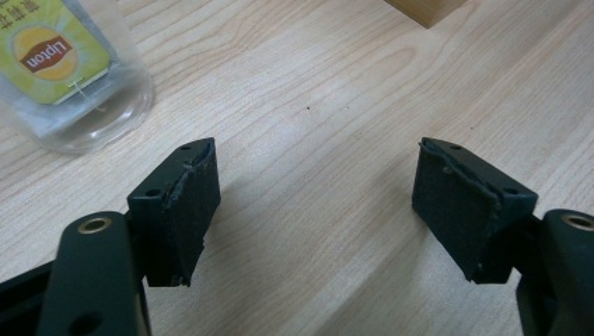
relative depth point (x=549, y=46) wrt point (x=500, y=310) - 4.7 cm
point (x=293, y=269) farther than point (x=527, y=219) by - 3.1 cm
lens-to-point (x=171, y=217) distance - 6.4 cm
point (x=519, y=73) camera range - 13.0 cm
point (x=198, y=63) observed depth - 13.0 cm
